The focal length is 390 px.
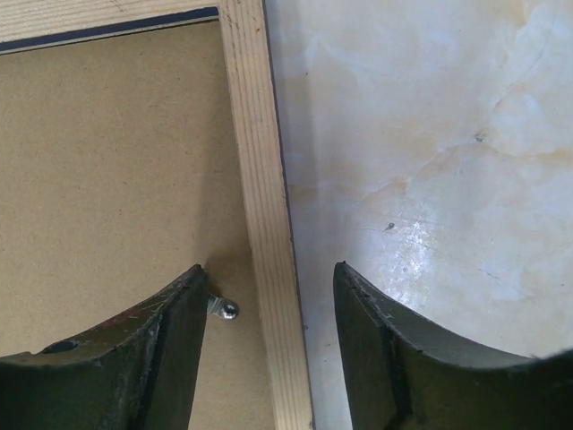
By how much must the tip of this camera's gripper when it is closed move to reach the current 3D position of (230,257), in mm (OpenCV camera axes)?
(-16, -4, 6)

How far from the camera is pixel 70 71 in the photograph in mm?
147

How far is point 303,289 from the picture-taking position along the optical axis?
0.159 meters

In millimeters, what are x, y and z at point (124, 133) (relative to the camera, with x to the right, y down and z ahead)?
(-63, -32, 150)

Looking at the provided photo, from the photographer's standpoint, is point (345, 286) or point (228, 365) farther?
point (228, 365)

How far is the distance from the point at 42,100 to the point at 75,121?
0.015m

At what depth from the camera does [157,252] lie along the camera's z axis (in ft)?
0.513

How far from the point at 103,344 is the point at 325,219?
0.099 meters

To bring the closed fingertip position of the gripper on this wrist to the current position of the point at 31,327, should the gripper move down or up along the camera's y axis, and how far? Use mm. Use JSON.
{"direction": "down", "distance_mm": 27}

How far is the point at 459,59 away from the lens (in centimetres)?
14.3

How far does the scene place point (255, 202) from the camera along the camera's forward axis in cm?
14.4

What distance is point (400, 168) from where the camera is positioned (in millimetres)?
150

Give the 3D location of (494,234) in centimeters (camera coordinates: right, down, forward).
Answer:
(8.1, 0.8, 15.2)

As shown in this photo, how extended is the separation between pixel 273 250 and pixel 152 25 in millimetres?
95

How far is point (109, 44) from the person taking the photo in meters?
0.146

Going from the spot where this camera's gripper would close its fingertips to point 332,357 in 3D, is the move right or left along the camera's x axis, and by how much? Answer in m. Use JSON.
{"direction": "right", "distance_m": 0.026}

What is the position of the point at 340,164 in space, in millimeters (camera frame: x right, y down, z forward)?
(21, -20, 151)

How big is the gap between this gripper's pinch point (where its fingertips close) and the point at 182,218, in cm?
4.1

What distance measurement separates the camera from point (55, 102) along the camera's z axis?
0.149 m

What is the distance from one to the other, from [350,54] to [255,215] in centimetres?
7.0

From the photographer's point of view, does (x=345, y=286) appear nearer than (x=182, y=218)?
Yes

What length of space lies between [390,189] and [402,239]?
2.1 cm

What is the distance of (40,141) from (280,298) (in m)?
0.113

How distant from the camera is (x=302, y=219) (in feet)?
0.508
